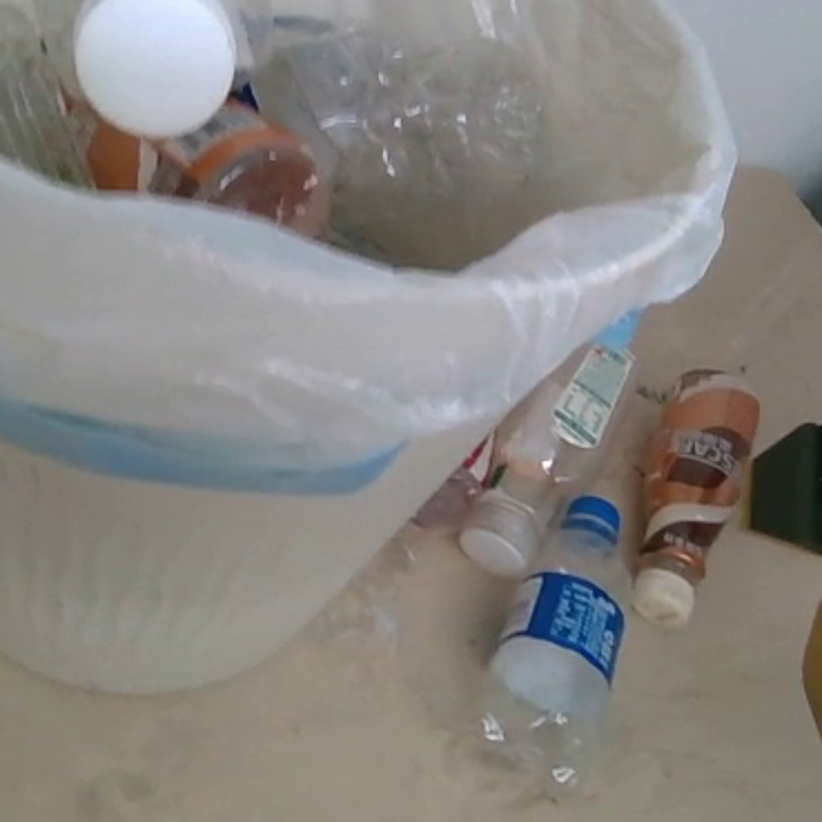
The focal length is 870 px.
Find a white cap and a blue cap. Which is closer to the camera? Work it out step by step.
White cap: at (157, 45), depth ≈ 21.1 cm
Blue cap: at (593, 513), depth ≈ 48.1 cm
Depths: 21.1 < 48.1
Closer to the camera: white cap
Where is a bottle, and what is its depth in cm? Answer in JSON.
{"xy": [549, 680], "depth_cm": 39.8}
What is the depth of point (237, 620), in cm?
31.3
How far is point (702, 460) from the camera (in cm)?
51.2
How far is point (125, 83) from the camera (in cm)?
21.5
